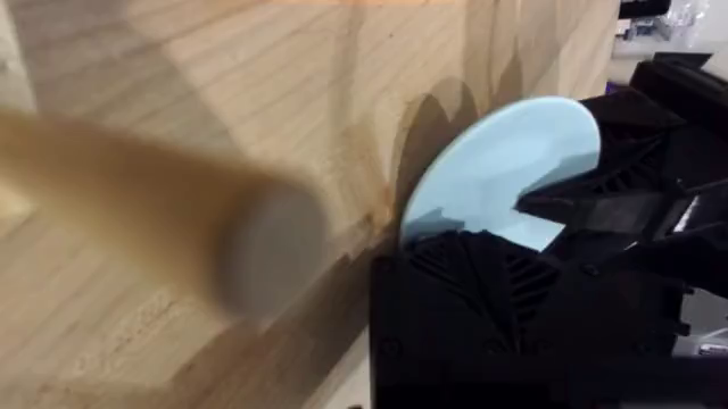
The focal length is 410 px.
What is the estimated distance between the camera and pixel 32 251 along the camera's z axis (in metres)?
0.07

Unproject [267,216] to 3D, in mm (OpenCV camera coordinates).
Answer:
(-26, 2, 116)

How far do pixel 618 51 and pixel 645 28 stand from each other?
140 mm

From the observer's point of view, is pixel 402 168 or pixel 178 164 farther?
pixel 402 168

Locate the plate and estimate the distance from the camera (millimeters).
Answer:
[499,170], 184 millimeters

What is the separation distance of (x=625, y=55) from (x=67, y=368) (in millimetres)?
2314

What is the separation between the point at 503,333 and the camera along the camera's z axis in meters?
0.13

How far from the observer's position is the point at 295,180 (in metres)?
0.12

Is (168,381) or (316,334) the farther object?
(316,334)

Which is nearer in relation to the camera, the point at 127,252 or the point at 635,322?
the point at 127,252

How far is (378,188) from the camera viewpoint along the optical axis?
0.538 feet

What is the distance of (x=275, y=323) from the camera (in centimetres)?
13.0

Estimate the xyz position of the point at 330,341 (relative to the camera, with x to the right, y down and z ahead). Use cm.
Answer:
(-1.2, 5.1, 15.9)

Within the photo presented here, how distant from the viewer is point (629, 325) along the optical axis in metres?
0.14

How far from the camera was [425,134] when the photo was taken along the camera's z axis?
0.19 m

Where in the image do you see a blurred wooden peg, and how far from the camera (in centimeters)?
(149, 216), 8.7 centimeters

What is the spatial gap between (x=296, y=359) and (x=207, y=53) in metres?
0.10

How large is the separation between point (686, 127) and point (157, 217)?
252 mm

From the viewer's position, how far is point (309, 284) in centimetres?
14.0
